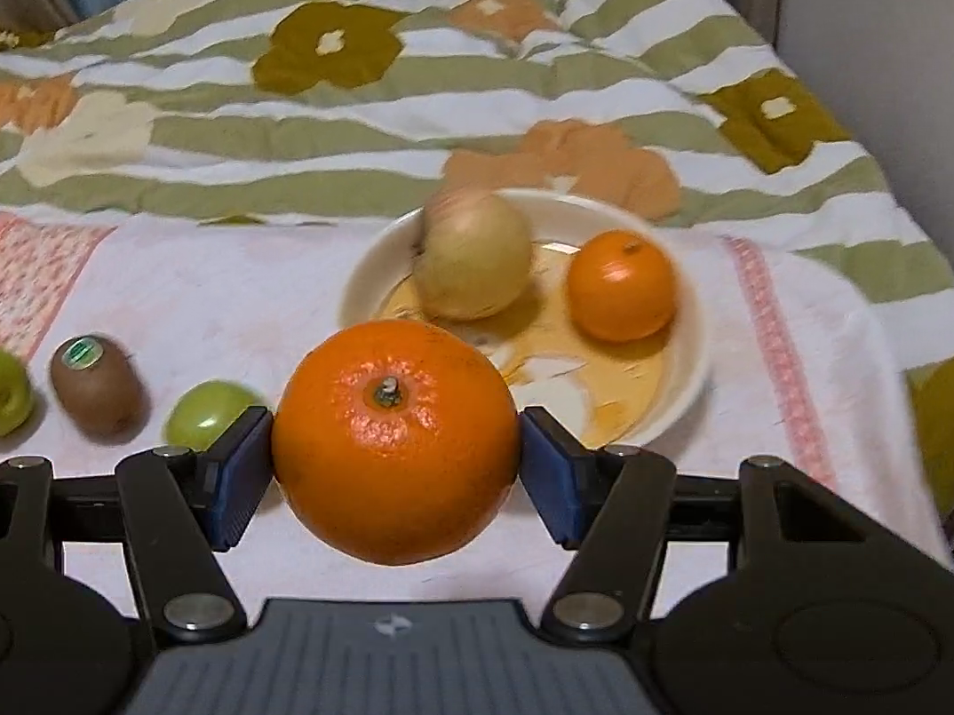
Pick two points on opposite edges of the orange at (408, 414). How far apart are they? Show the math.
Actual span: about 4.8 cm
Edge pixels: (341, 550), (449, 334)
Span in the image = sqrt((449 - 341)^2 + (550 - 334)^2) = 241 px
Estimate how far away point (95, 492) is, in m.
0.089
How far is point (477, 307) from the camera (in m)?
0.338
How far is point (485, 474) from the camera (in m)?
0.119
